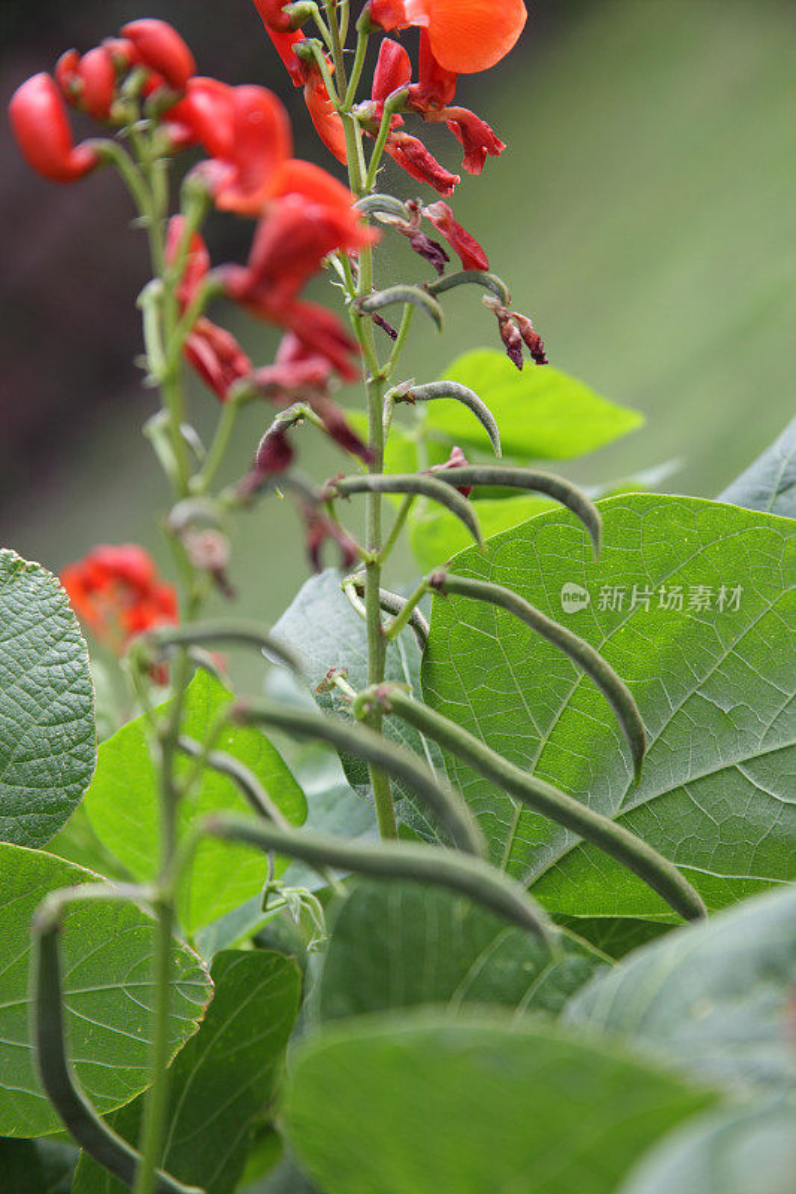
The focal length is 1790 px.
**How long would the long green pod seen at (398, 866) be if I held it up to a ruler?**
5.9 centimetres

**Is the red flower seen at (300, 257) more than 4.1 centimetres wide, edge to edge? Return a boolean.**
false

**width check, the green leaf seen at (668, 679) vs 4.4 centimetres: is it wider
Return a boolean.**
true

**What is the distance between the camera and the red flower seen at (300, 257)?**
31.0 centimetres

